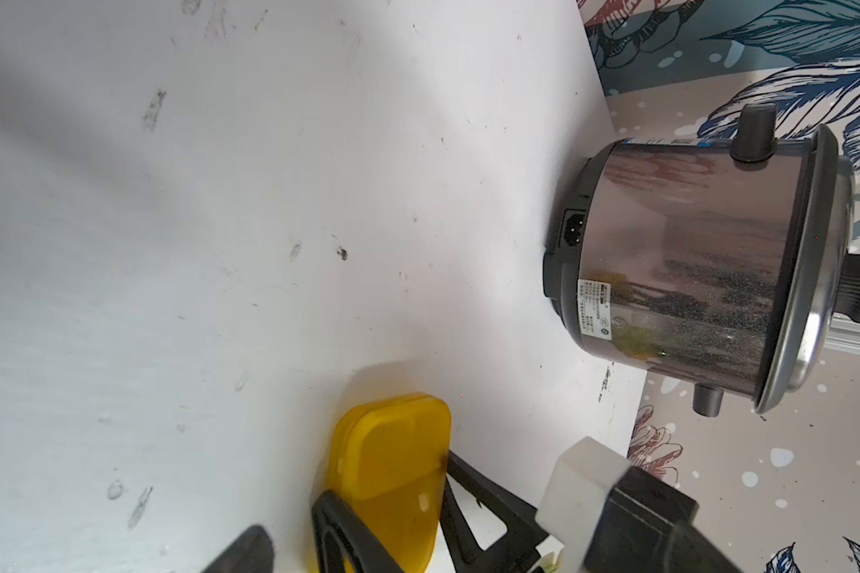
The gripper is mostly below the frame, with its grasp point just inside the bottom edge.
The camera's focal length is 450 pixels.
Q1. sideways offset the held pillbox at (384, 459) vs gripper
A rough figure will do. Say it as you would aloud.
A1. Four centimetres to the left.

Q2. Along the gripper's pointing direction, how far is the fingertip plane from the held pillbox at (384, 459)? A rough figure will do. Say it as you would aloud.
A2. Nine centimetres.

